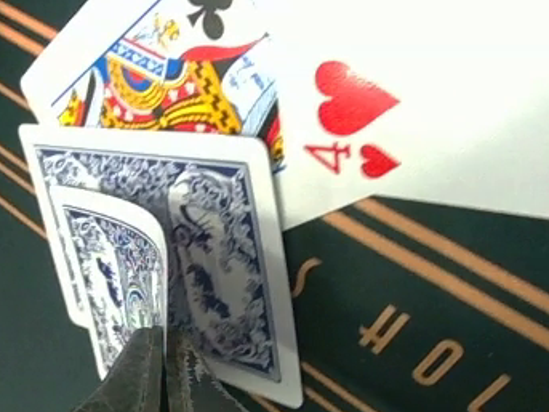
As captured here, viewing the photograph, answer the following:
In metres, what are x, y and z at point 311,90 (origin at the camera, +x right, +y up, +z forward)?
(0.006, 0.020, 0.127)

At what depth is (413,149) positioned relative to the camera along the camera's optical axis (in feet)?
0.391

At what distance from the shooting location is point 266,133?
0.446ft

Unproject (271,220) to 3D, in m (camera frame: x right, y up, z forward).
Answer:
(-0.001, -0.003, 0.143)

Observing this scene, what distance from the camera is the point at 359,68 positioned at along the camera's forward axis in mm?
120

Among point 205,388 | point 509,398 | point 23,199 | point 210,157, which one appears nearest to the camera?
point 205,388

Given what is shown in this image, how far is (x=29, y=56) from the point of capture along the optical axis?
173mm

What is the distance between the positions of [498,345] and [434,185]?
30 millimetres

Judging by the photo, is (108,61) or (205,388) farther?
(108,61)

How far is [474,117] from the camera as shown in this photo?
11.1cm

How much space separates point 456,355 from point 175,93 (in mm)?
75

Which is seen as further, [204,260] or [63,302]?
[63,302]

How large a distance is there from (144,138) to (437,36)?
7.2cm

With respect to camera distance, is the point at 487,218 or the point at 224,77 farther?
the point at 224,77

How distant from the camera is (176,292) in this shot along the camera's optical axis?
0.557ft

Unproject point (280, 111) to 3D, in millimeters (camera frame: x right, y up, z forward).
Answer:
(1, 17, 132)

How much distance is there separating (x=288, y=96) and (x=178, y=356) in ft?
0.167

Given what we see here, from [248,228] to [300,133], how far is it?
0.085 ft

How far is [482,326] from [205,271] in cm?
6.3

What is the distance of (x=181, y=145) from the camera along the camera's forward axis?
150 mm

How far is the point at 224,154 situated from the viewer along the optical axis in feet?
0.472

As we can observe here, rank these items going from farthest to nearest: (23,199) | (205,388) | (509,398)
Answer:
1. (23,199)
2. (509,398)
3. (205,388)

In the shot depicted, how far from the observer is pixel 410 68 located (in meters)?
0.115
